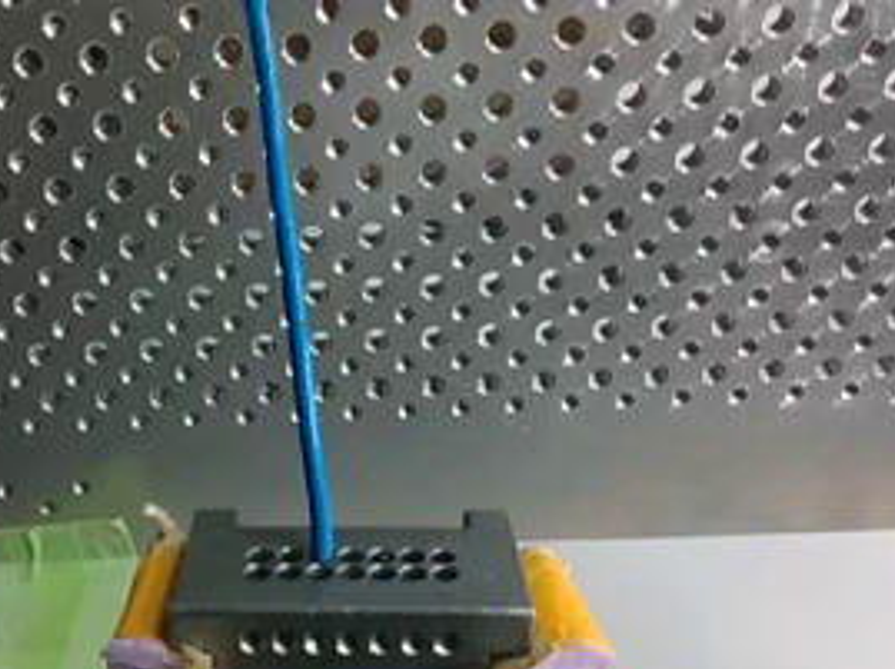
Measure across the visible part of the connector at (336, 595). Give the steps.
Physical span ≈ 4.0 cm
Edge pixels: (171, 595), (527, 595)
Span in the image = 527 - 171 = 356 px
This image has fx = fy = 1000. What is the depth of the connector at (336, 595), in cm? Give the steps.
Depth = focal length × physical span / span in the image = 1000 × 4.0 / 356 = 11.2 cm
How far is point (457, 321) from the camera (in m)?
0.343
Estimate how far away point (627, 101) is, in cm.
30.4
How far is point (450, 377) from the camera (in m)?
0.356
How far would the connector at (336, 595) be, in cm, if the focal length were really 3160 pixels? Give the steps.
Depth = focal length × physical span / span in the image = 3160 × 4.0 / 356 = 35.5 cm
